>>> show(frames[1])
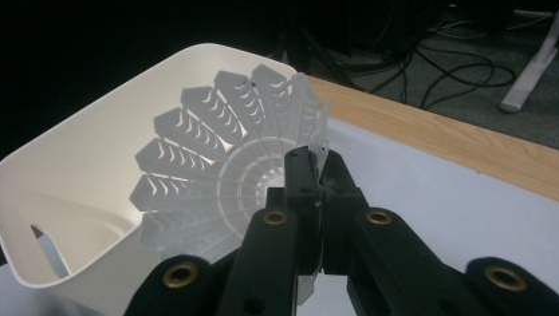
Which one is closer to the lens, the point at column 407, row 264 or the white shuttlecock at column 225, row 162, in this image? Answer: The point at column 407, row 264.
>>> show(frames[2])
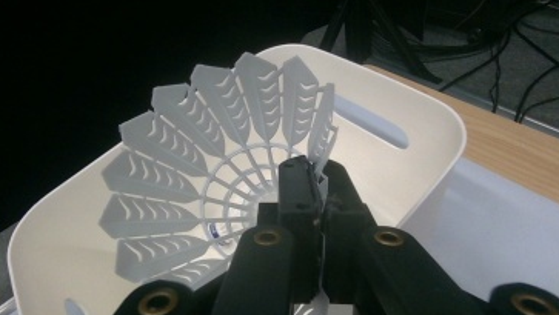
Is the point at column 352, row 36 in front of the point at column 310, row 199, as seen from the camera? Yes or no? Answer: No.
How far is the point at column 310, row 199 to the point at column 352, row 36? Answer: ~146.0 centimeters.
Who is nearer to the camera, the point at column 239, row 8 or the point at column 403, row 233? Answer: The point at column 403, row 233.
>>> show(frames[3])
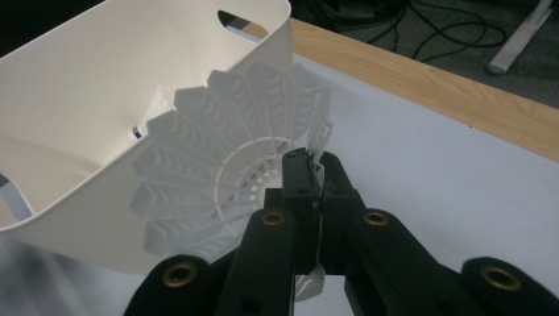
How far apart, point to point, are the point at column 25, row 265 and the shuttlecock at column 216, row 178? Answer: ~28.2 centimeters.
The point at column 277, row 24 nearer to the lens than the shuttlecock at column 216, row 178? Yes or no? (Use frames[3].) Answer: No.
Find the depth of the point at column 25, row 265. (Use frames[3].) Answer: ~29.6 centimeters.
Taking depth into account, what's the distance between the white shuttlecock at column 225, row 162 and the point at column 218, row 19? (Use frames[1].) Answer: ~132.7 centimeters.
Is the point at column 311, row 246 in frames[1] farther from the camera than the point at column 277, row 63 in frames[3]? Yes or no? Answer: No.
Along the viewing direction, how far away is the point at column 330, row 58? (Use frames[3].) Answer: ~44.3 centimeters.
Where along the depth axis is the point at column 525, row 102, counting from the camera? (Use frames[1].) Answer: ~119.3 centimeters.
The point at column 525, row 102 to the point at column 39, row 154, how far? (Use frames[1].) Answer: ~156.9 centimeters.
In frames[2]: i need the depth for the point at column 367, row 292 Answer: ~7.0 centimeters.
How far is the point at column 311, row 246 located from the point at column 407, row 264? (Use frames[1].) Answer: ~2.9 centimeters.
